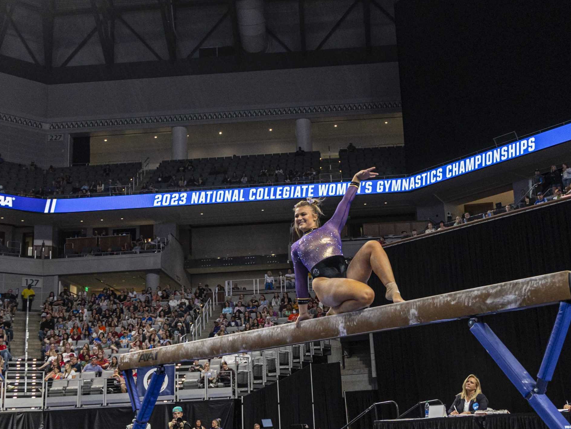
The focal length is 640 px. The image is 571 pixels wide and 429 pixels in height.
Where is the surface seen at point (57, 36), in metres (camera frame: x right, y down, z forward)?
(-10.53, -8.18, 29.74)

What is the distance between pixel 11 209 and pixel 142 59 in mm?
9342

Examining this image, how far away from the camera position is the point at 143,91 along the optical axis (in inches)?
1146

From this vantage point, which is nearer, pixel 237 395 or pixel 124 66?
pixel 237 395

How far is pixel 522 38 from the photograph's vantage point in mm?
20109

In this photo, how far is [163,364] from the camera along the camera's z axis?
526cm

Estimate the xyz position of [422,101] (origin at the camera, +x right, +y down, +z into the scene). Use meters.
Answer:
(4.83, -3.94, 22.55)

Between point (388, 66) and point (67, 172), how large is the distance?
585 inches

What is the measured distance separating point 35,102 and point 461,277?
73.0 feet

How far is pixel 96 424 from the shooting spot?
44.3ft

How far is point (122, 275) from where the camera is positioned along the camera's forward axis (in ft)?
93.3

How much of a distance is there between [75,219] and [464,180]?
53.4 ft

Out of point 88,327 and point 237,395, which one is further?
point 88,327

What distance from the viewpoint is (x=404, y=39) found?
77.1 feet

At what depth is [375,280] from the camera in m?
16.6

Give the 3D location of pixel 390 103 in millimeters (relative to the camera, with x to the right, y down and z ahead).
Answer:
(4623, -4895, 28376)

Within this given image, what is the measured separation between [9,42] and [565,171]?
2428cm

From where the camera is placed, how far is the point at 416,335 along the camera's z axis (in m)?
15.0

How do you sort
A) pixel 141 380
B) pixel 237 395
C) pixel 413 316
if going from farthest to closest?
1. pixel 237 395
2. pixel 141 380
3. pixel 413 316

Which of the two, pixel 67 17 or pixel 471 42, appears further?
pixel 67 17

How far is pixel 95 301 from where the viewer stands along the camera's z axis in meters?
22.9

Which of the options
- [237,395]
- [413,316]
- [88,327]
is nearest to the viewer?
[413,316]

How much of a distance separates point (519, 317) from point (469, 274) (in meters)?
1.50
